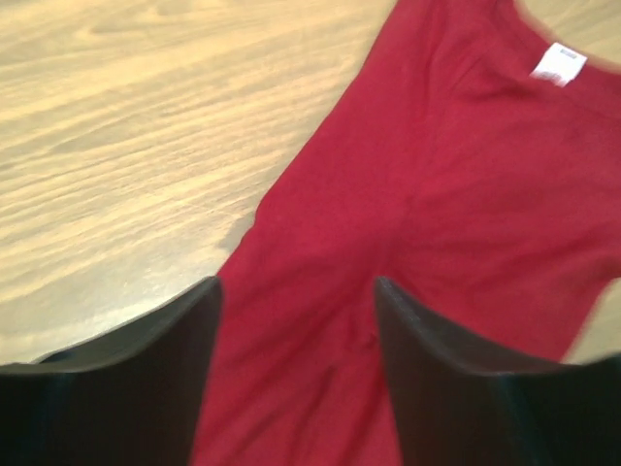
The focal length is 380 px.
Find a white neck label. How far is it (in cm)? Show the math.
Position in the image: (561, 63)
Opposite edges: (542, 58), (576, 74)
Size in the image = √((576 − 542)² + (74 − 58)²) = 38 px
True size ≈ 2.7 cm
Distance from the camera = focal length × true size / size in the image = 380 × 2.7 / 38 = 27.0 cm
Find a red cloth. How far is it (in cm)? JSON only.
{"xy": [458, 177], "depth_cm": 25.6}
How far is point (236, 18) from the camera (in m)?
0.267
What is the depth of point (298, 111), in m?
0.261
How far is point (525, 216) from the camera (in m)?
0.257
